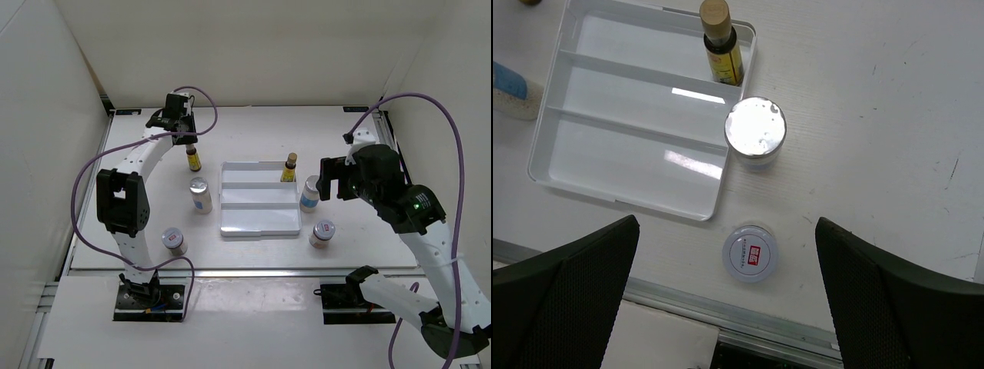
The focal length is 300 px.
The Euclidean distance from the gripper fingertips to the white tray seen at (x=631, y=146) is 0.334 metres.
